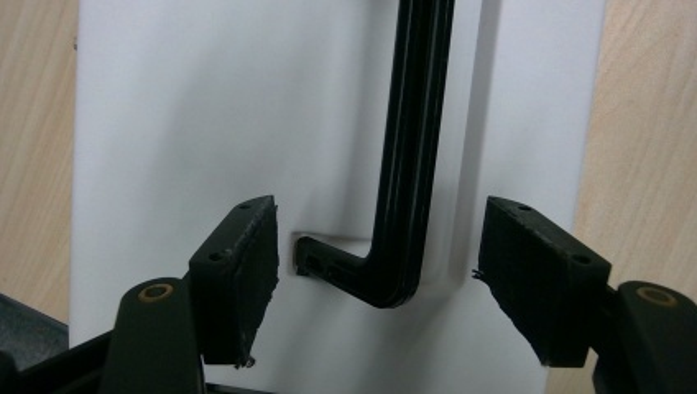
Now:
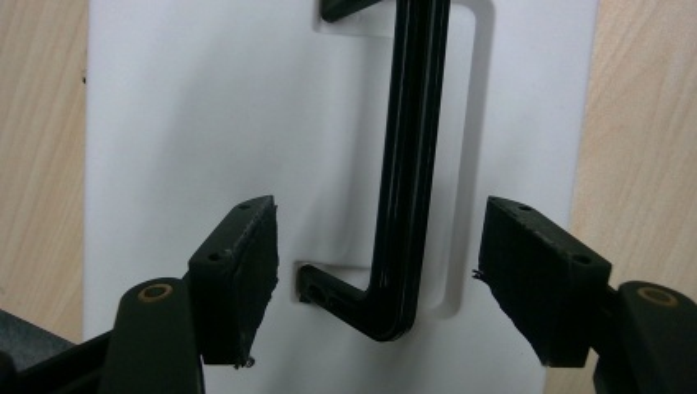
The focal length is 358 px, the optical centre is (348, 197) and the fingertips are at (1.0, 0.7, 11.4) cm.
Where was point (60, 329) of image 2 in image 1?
[46, 307]
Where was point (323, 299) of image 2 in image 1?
[321, 269]
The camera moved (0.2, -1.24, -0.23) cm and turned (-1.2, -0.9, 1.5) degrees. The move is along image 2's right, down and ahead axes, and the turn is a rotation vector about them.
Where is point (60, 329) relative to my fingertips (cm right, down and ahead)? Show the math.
Match in image 1: (46, 307)
Lens distortion: small
Corrected for the turn = (46, 307) rotated by (1.2, 0.9, -1.5) degrees = (60, 305)
Disparity in y = 305 − 329 = -24 px
Pixels from centre = 305 − 197 = 108 px
Depth = (focal length × move down − pixels from centre × move ahead) / disparity = (358 × (-1.24) − 108 × (-0.23)) / (-24) = (-443.92 − (-24.84)) / (-24) = -419.08 / (-24) = 17.5 cm
Right of the camera ≈ -14.3 cm
Down from the camera ≈ 6.5 cm
Offset = (right, down, depth) − fingertips = (-14.3, 6.5, 17.5) − (1.0, 0.7, 11.4) = (-15.3, 5.8, 6.1) cm
Between the fingers? no
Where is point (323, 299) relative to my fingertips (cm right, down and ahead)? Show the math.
Match in image 1: (321, 269)
Lens distortion: small
Corrected for the turn = (321, 269) rotated by (1.2, 0.9, -1.5) degrees = (329, 262)
Disparity in y = 262 − 299 = -37 px
Pixels from centre = 262 − 197 = 65 px
Depth = (focal length × move down − pixels from centre × move ahead) / disparity = (358 × (-1.24) − 65 × (-0.23)) / (-37) = (-443.92 − (-14.95)) / (-37) = -428.97 / (-37) = 11.6 cm
Right of the camera = (x − centre x) × depth / focal length = (323 − 348) × 11.6 / 358 = -0.8 cm
Down from the camera = (y − centre y) × depth / focal length = (299 − 197) × 11.6 / 358 = 3.3 cm
Offset = (right, down, depth) − fingertips = (-0.8, 3.3, 11.6) − (1.0, 0.7, 11.4) = (-1.8, 2.6, 0.2) cm
Between the fingers? no
